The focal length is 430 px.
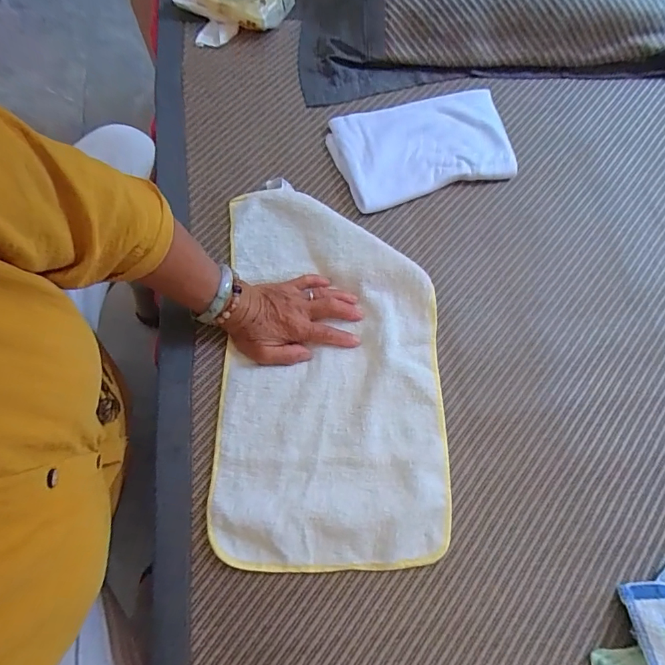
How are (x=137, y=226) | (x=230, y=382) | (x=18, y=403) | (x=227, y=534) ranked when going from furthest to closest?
(x=230, y=382) > (x=227, y=534) > (x=137, y=226) > (x=18, y=403)

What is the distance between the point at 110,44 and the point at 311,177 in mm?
1110

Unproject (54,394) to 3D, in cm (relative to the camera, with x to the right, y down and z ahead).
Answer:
(-19.3, 4.3, 30.0)

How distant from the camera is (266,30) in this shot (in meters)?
0.67

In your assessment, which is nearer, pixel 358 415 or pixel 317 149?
pixel 358 415

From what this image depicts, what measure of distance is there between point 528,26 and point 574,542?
0.72 metres

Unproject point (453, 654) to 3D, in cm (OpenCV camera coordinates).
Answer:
(11.8, 31.6, 42.5)

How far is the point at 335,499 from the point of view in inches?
18.04

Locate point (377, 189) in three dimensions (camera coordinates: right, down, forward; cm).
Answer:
(6.1, -19.4, 58.9)

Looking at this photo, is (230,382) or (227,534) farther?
(230,382)

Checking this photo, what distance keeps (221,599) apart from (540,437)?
38.5 cm

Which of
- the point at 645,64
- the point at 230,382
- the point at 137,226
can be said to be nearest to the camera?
the point at 137,226

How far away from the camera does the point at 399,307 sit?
54.0 cm

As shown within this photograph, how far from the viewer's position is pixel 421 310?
53.9 centimetres

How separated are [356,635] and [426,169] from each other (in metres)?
0.56

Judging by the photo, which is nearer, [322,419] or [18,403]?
[18,403]

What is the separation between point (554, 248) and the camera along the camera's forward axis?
1.958 ft

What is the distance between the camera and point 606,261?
0.59 meters

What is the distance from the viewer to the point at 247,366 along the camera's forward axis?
0.51 m

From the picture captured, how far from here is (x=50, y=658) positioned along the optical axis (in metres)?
0.29

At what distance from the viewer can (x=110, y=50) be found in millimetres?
1266

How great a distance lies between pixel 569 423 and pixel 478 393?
11.2 cm

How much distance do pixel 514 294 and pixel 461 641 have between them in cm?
39.7
